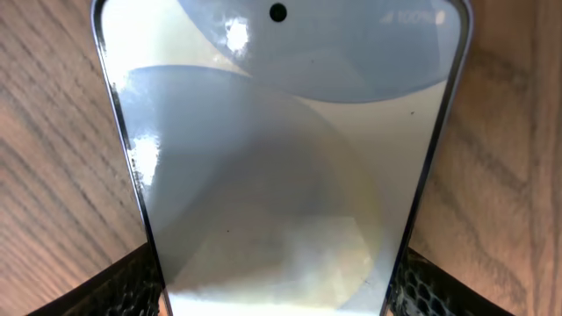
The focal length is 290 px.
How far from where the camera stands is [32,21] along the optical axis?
0.065 meters

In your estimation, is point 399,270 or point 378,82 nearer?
point 378,82

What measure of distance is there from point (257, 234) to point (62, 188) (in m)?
0.062

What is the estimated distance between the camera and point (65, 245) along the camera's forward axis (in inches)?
3.86

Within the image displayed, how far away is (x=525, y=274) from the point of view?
3.89 inches

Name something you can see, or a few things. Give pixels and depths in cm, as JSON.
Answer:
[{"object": "pale screen", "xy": [281, 175], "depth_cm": 7.2}]

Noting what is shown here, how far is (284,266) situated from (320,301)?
19mm

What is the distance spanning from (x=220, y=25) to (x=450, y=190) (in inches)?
3.01

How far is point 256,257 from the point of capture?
3.31 inches

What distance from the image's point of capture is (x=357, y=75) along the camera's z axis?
0.061 metres

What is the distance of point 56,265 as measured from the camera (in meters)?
0.103

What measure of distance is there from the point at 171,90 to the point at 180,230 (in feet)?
0.129

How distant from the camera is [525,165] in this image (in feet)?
0.259

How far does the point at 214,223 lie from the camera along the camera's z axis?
0.079 meters

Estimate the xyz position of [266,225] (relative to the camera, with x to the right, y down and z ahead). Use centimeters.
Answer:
(-0.4, 1.8, 7.9)

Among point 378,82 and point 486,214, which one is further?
point 486,214

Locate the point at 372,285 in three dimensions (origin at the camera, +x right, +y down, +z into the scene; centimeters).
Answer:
(2.8, 3.9, 8.8)
